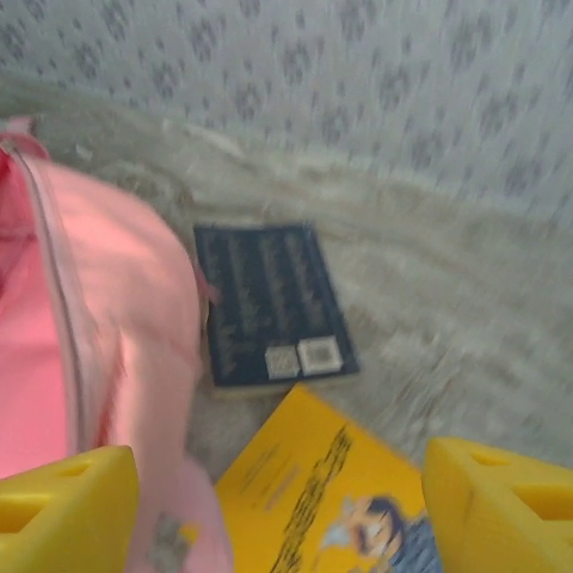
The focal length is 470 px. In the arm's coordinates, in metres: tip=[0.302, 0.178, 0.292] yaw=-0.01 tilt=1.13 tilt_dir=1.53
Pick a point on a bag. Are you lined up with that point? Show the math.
Bag: pixel (10, 358)
Spot straight below the gripper: below the image
Error right in the image ≈ -0.154 m
Error up in the image ≈ 0.117 m
Image right, in the arm's axes = (cos(yaw), sin(yaw)) = (cos(-0.01), sin(-0.01)) = (1.000, -0.010)
Image up, in the arm's axes = (-sin(yaw), cos(yaw)) = (0.010, 1.000)
Move = error right × image right + error up × image up = -0.154 × (1.000, -0.010) + 0.117 × (0.010, 1.000) = (-0.153, 0.119) m
Target = tip + move = (0.302, 0.178) + (-0.153, 0.119) = (0.149, 0.297) m
Distance to move = √((-0.153)² + 0.119²) = 0.194 m
Lined up (within 0.02 m)? 0.194 ≥ 0.02, so no
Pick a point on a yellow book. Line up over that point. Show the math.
Yellow book: pixel (332, 488)
Spot straight below the gripper: below the image
Error right in the image ≈ 0.058 m
Error up in the image ≈ 0.070 m
Image right, in the arm's axes = (cos(yaw), sin(yaw)) = (cos(-0.01), sin(-0.01)) = (1.000, -0.010)
Image up, in the arm's axes = (-sin(yaw), cos(yaw)) = (0.010, 1.000)
Move = error right × image right + error up × image up = 0.058 × (1.000, -0.010) + 0.070 × (0.010, 1.000) = (0.059, 0.069) m
Target = tip + move = (0.302, 0.178) + (0.059, 0.069) = (0.361, 0.247) m
Distance to move = √(0.059² + 0.069²) = 0.091 m
Lined up before moving (within 0.02 m)? 0.091 ≥ 0.02, so no
